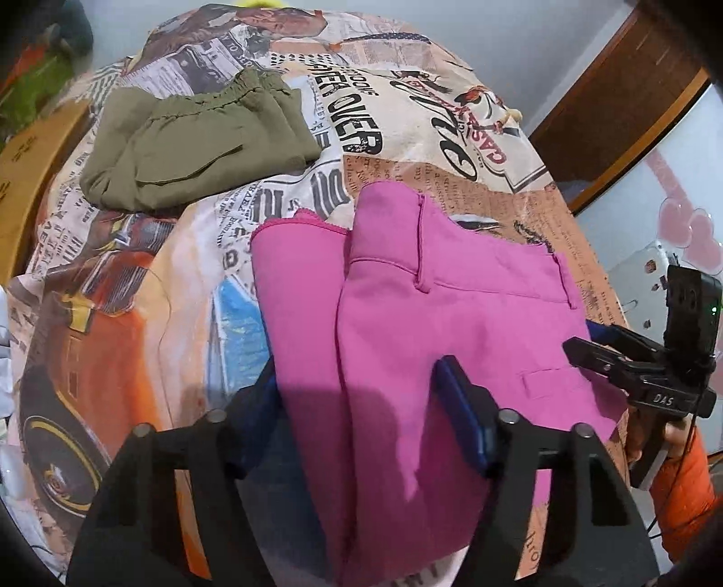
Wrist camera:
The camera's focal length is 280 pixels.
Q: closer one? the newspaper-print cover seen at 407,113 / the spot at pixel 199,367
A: the spot at pixel 199,367
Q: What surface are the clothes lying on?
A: A newspaper-print cover, apparently on a bed
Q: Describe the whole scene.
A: A pink garment with belt loops lies folded on a cover printed with newspaper text and pictures, with black gripper jaws reaching in from the bottom of the view. A folded olive-green garment with an elastic waist lies further back. On the right, a hand at the end of an orange sleeve holds another black gripper device by the pink garment.
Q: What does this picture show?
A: It shows black grippers at a folded pink garment on a newspaper-print cover, with a folded olive-green garment behind it.
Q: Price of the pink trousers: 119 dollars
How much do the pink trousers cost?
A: The pink trousers cost 119 dollars.
